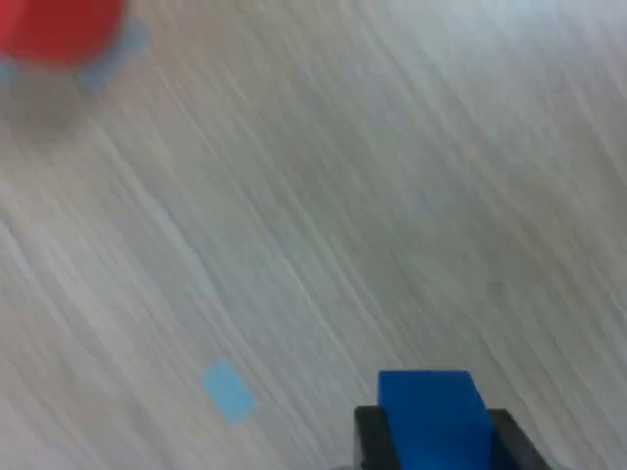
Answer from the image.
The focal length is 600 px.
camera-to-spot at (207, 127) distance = 281 mm
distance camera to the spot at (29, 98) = 300 mm
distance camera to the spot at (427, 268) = 268 mm
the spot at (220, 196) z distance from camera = 285 mm
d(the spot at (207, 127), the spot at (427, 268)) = 121 mm
